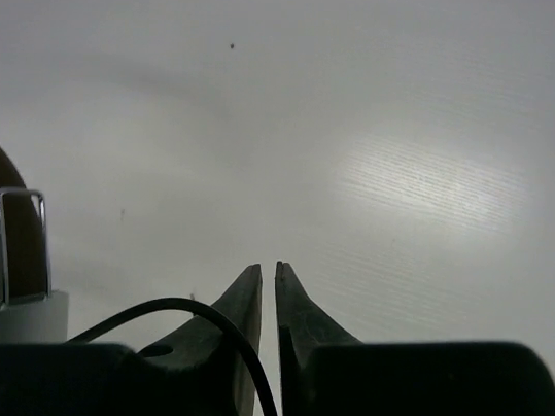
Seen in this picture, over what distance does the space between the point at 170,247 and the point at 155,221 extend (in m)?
0.028

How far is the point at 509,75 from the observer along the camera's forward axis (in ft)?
1.191

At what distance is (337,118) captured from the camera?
374mm

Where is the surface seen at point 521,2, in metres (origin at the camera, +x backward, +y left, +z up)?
(-0.372, -0.224, 0.189)

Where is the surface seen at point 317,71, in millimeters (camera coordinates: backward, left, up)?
(-383, -38, 127)

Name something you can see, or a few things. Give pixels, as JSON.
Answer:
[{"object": "cable", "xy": [178, 307]}]

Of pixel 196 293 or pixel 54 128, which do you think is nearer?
pixel 196 293

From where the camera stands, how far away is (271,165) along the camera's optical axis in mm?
375

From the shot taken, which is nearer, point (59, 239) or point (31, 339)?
point (31, 339)

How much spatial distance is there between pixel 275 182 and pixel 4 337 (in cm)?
27.1

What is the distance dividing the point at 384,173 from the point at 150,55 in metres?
0.254

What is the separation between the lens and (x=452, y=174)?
35.6 centimetres

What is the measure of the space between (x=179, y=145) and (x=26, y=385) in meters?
0.370

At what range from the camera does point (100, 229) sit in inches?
15.14

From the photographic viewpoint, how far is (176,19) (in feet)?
1.334

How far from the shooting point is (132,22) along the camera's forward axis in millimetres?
412

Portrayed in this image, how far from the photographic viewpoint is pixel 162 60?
40.2cm

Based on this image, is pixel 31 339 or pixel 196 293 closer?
pixel 31 339
